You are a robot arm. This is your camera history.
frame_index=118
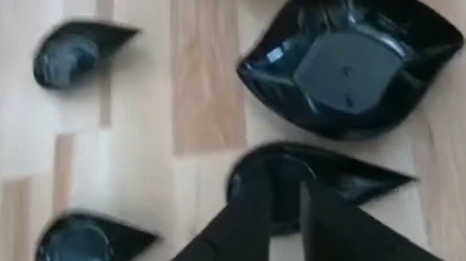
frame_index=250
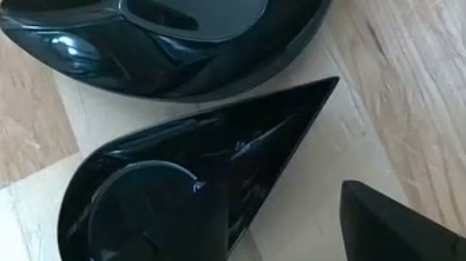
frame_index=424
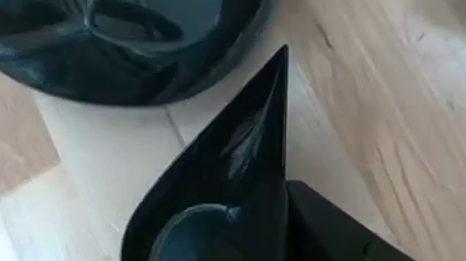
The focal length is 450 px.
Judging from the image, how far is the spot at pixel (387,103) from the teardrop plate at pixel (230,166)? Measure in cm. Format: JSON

{"result_cm": 4.8}

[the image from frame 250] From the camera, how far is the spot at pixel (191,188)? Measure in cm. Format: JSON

{"result_cm": 11.4}

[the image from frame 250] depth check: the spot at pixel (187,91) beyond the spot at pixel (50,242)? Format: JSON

{"result": false}

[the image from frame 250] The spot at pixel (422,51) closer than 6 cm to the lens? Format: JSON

{"result": false}

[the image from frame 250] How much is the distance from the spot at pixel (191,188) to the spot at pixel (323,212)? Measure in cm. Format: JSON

{"result_cm": 3.8}

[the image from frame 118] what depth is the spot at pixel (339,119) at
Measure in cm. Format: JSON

{"result_cm": 21.5}

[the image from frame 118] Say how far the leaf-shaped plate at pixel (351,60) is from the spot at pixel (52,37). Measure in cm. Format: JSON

{"result_cm": 20.5}

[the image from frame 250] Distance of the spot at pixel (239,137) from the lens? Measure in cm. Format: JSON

{"result_cm": 11.5}

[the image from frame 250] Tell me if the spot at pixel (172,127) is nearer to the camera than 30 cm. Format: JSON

{"result": true}

